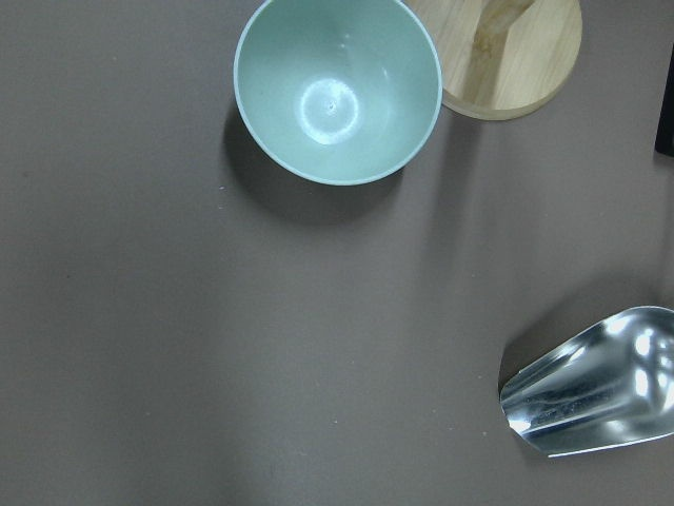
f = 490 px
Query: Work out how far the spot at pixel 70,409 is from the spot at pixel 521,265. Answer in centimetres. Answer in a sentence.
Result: The distance is about 34.5cm.
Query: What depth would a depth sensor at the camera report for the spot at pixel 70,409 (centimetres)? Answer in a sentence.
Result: The depth is 33.2cm.
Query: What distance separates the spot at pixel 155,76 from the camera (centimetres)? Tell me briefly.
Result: Maybe 35.0cm.
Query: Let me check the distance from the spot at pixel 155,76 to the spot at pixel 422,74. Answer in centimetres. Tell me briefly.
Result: Looks like 19.0cm.
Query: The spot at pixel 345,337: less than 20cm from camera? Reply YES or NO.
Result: NO
